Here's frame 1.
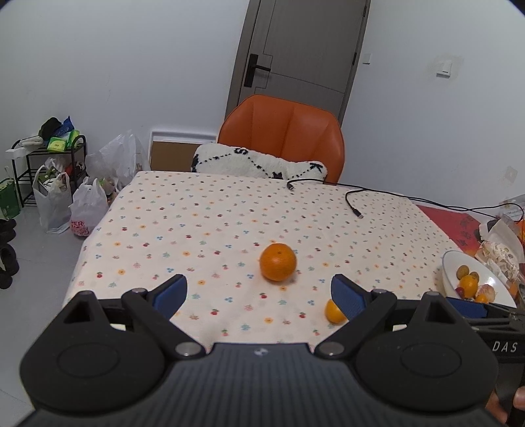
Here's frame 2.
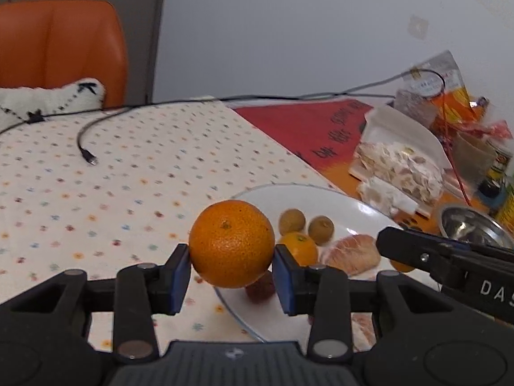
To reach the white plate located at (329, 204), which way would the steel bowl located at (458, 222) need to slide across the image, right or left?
Left

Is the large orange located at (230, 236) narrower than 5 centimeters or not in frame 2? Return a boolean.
True

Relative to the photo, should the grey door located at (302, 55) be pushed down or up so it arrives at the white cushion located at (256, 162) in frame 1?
Down

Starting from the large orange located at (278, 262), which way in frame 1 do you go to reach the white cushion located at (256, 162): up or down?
Up

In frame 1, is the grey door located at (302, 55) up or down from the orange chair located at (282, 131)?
Up

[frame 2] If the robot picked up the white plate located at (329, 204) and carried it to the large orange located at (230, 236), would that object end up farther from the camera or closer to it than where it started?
Closer

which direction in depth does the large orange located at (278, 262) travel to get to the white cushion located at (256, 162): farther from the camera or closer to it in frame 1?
Farther

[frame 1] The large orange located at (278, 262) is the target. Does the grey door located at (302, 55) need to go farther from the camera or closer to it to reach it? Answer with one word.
Closer

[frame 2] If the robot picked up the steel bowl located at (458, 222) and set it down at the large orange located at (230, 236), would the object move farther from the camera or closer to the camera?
Closer

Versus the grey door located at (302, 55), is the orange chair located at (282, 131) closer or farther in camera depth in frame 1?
Closer

